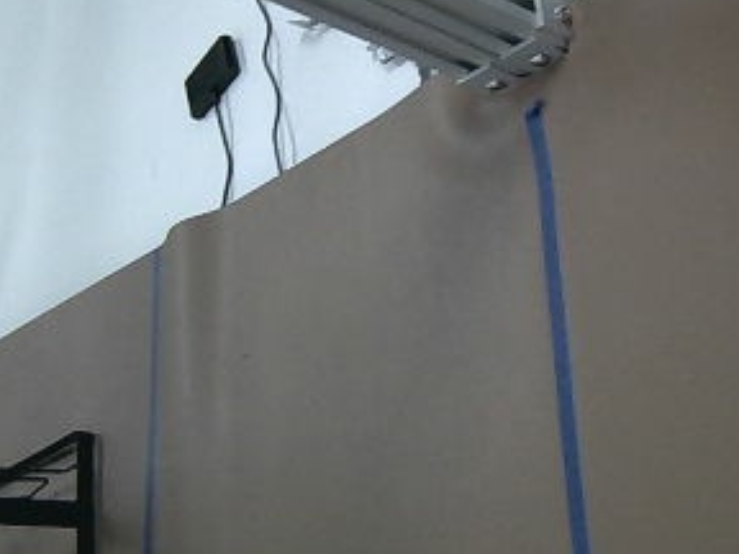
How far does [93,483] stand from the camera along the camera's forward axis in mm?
919

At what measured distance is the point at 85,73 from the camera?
1372 mm

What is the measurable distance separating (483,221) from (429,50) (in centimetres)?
9.5

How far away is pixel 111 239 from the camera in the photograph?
4.026ft

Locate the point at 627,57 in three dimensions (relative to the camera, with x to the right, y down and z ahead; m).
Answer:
(0.125, -0.107, 0.563)

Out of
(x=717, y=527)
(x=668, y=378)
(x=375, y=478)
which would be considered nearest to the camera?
(x=717, y=527)

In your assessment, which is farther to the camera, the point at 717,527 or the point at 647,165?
the point at 647,165

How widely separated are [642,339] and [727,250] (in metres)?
0.058

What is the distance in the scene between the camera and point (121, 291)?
3.106 feet

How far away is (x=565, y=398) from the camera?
555 millimetres

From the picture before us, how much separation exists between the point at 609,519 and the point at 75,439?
53.2 centimetres

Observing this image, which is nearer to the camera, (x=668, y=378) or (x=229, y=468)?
(x=668, y=378)

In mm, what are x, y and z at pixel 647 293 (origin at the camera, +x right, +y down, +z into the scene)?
(126, 8, 526)

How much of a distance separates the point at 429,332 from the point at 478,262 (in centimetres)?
4.9

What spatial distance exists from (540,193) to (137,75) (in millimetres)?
764

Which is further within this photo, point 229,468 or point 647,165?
point 229,468

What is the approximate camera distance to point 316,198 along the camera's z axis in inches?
29.74

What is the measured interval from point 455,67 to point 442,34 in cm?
3.5

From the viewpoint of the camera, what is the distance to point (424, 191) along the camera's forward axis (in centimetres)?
66.9

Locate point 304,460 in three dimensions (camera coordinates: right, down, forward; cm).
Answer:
(-3.8, 10.9, 71.3)

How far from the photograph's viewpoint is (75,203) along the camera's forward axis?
4.330 ft

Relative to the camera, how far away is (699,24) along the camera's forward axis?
0.531 m

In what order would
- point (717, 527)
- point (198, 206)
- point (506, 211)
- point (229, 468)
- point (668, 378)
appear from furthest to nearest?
point (198, 206) → point (229, 468) → point (506, 211) → point (668, 378) → point (717, 527)
